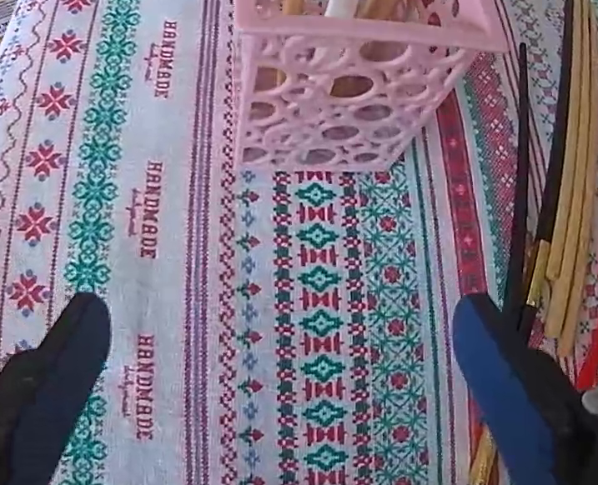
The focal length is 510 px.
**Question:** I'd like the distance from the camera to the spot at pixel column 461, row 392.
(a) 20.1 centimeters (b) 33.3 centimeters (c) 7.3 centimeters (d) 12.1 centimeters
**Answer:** (a) 20.1 centimeters

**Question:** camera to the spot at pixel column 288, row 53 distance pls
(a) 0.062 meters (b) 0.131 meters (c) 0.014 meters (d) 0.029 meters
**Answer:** (b) 0.131 meters

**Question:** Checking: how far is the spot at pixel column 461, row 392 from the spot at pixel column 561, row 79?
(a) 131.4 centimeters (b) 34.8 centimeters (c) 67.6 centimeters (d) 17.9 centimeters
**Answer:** (d) 17.9 centimeters

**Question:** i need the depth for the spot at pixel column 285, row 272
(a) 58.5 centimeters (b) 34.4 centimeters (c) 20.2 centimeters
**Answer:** (c) 20.2 centimeters

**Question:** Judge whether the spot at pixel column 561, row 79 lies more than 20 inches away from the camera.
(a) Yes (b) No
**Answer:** (b) No

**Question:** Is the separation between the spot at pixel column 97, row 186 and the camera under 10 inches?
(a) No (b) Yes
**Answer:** (b) Yes

